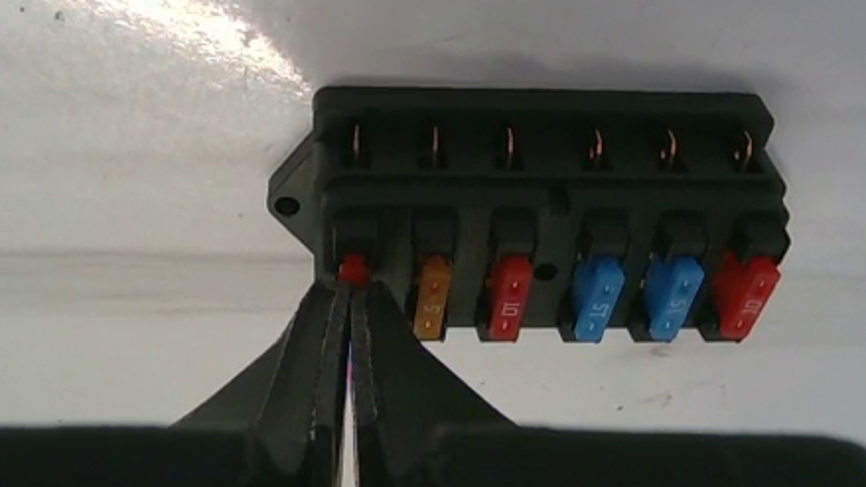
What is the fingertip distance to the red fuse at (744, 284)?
7.7 cm
